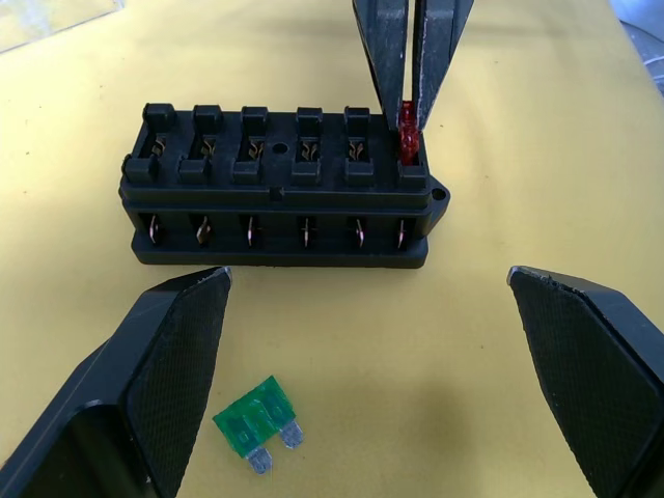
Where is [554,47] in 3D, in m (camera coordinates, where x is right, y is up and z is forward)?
(0.112, 0.100, 0.204)

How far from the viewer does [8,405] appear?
0.11 m

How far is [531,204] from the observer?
0.15 metres

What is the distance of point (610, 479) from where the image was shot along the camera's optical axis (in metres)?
0.07

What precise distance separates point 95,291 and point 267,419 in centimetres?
7.3

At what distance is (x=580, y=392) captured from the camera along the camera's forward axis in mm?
74

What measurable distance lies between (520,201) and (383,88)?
0.224 feet

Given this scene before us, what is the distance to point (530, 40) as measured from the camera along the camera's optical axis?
0.677 ft

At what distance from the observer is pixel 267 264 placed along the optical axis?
0.440 ft

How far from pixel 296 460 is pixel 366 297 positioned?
51mm

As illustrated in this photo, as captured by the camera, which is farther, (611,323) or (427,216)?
(427,216)

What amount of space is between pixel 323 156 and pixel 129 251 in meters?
0.07

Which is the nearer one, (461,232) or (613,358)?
(613,358)

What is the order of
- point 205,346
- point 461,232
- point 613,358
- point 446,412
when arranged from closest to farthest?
point 613,358
point 205,346
point 446,412
point 461,232

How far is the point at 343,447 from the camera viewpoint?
0.10 meters

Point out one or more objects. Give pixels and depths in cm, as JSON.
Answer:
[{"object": "red fuse", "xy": [408, 132], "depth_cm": 12.1}, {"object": "fuse box", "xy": [278, 187], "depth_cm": 12.0}, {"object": "green fuse", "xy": [259, 422], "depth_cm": 10.2}]

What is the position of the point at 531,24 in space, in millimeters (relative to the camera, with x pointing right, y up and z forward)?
(106, 118, 215)

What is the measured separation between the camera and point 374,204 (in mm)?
121
